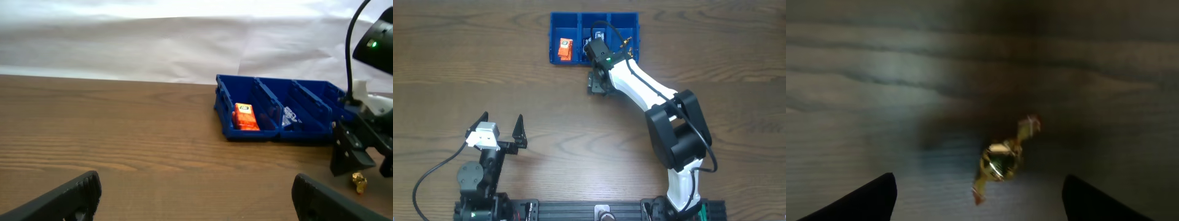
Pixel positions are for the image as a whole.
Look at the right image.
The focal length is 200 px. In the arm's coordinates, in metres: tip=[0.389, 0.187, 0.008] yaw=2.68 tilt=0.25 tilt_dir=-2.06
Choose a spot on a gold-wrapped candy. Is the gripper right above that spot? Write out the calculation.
Gold-wrapped candy: at (1001, 161)
Spot straight below the gripper: (981, 162)
Offset right in the image: about 0.010 m
Offset up in the image: about 0.002 m
Image right, in the arm's axes = (cos(yaw), sin(yaw)) = (cos(2.68), sin(2.68)) = (-0.895, 0.445)
Image up, in the arm's axes = (-sin(yaw), cos(yaw)) = (-0.445, -0.895)
Move = offset right * image right + offset up * image up = 0.010 * (-0.895, 0.445) + 0.002 * (-0.445, -0.895) = (-0.010, 0.003) m
Target = tip + move = (0.389, 0.187) + (-0.010, 0.003) = (0.379, 0.190) m
Distance to move = sqrt((-0.010)^2 + 0.003^2) = 0.010 m
Lined up (within 0.02 m)? 0.010 < 0.02, so yes
